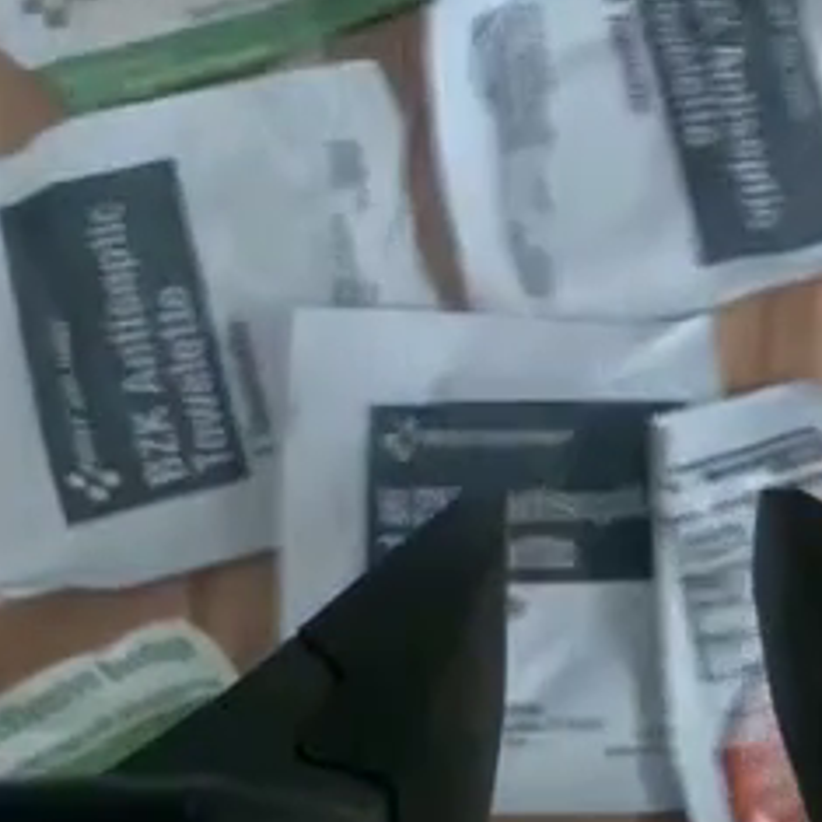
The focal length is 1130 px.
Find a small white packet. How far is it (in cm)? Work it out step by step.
Position in the image: (110, 250)
Endpoints: (132, 110), (219, 560)
Size in the image = sqrt((219 - 132)^2 + (560 - 110)^2) = 458 px
Real size ≈ 5.0 cm
Distance from the camera = focal length * real size / size in the image = 1130 * 5.0 / 458 = 12.3 cm
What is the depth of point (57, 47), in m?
0.124
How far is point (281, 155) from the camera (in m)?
0.125
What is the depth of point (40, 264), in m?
0.122
